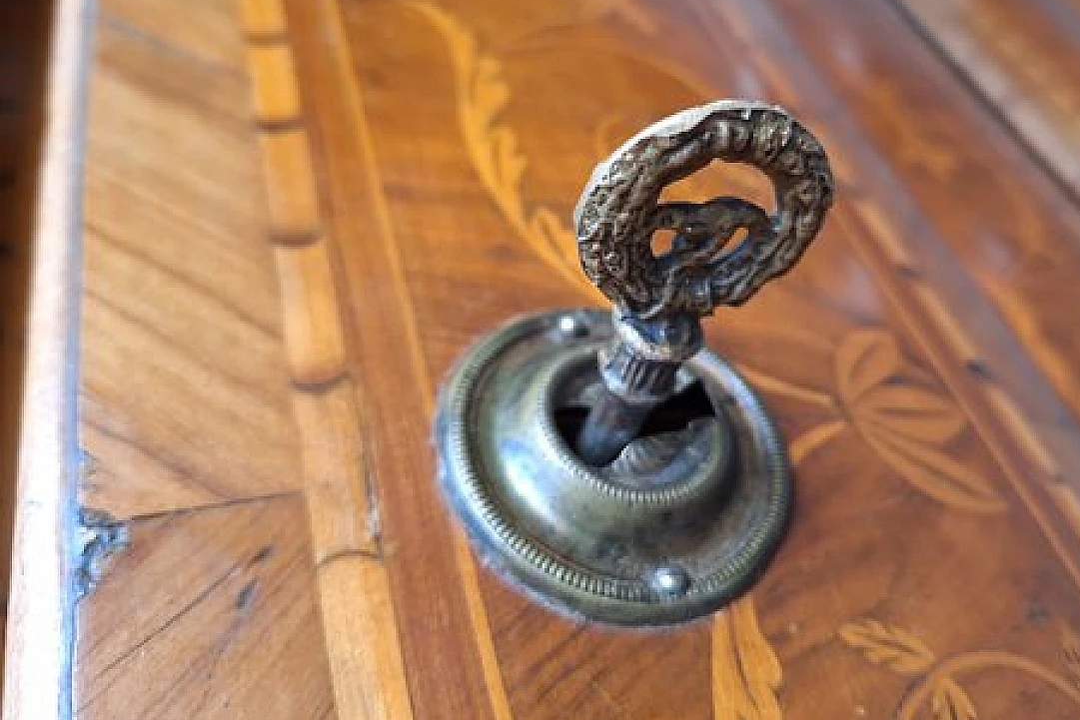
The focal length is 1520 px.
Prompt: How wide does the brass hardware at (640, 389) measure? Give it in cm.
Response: 3.7 cm

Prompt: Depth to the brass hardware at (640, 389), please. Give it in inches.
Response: 6.9 in

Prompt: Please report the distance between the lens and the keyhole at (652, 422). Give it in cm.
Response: 18.8 cm

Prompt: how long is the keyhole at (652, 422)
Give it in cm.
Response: 2.0 cm

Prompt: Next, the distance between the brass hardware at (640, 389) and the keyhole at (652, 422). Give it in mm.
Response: 13 mm

